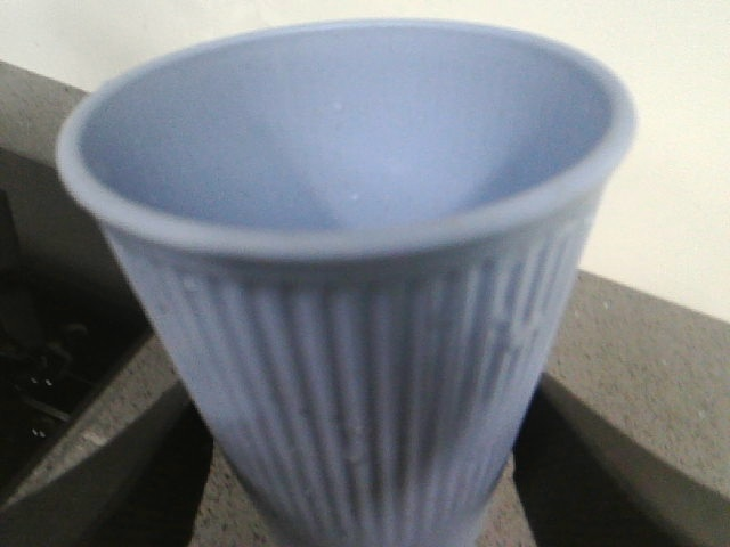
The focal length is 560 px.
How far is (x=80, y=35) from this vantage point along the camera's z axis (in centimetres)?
43.4

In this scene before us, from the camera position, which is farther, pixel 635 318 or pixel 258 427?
pixel 635 318

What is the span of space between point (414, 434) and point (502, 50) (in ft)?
0.232

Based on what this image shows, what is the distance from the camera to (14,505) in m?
0.071

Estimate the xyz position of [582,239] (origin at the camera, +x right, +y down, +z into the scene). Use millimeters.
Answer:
(27, -3, 71)

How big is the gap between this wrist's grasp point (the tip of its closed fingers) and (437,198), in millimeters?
49

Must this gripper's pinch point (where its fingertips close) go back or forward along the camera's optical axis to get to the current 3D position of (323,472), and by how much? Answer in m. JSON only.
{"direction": "back", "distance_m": 0.035}

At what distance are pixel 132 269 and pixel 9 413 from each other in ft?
0.769

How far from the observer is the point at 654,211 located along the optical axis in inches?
15.03

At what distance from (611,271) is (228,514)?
39.0 centimetres

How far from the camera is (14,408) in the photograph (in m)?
0.252

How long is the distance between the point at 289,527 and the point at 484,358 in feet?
0.181

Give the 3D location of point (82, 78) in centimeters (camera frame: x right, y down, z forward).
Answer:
(-23.3, -14.9, 45.9)

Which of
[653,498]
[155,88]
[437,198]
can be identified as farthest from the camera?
[437,198]

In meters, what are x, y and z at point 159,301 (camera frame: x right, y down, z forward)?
(-0.026, 0.005, 0.068)

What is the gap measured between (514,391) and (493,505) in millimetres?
26

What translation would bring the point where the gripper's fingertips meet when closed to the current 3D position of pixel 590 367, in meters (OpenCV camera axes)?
(0.135, 0.033, 0.229)

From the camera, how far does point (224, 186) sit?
0.376 feet

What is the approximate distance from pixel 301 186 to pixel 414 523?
0.239 ft

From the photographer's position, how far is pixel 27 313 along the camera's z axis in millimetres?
290

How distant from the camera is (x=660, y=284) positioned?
41.1 centimetres

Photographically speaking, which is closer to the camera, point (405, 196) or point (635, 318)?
point (405, 196)

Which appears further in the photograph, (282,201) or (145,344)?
(145,344)

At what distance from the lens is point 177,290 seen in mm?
63

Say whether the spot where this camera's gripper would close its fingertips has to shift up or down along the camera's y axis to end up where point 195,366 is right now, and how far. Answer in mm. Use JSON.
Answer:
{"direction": "up", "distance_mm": 18}

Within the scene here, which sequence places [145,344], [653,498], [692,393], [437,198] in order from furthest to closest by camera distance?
[692,393] > [145,344] > [437,198] > [653,498]

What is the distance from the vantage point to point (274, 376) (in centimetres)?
6.8
